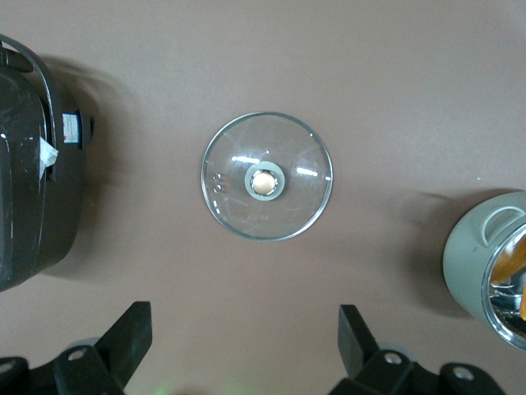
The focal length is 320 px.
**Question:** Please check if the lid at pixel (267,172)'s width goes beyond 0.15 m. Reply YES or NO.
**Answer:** YES

